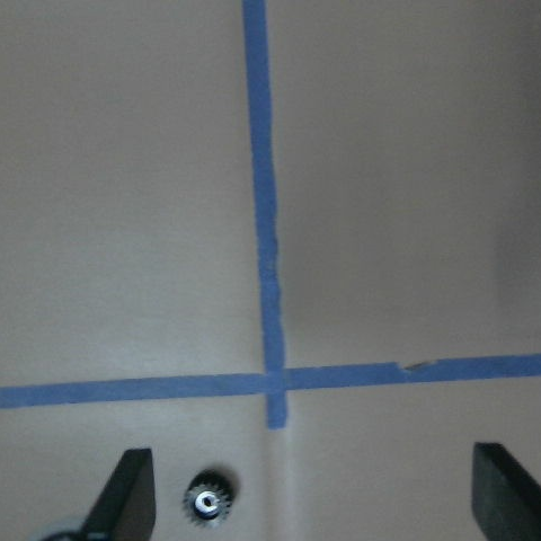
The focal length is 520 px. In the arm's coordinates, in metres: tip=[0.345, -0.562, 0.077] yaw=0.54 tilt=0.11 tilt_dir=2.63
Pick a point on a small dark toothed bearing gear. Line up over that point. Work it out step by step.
Small dark toothed bearing gear: at (209, 495)
Spot straight below the gripper: (307, 395)
Gap right in the image ≈ -0.046 m
Gap up in the image ≈ -0.046 m
Image right, in the arm's axes = (cos(yaw), sin(yaw)) = (cos(0.54), sin(0.54)) = (0.858, 0.514)
Image up, in the arm's axes = (-sin(yaw), cos(yaw)) = (-0.514, 0.858)
Move = gap right × image right + gap up × image up = -0.046 × (0.858, 0.514) + (-0.046) × (-0.514, 0.858) = (-0.016, -0.063) m
Goal = tip + move = (0.345, -0.562) + (-0.016, -0.063) = (0.329, -0.625) m
Length of the move = √((-0.016)² + (-0.063)²) = 0.065 m
Lined up before moving (within 0.02 m)? 0.065 ≥ 0.02, so no
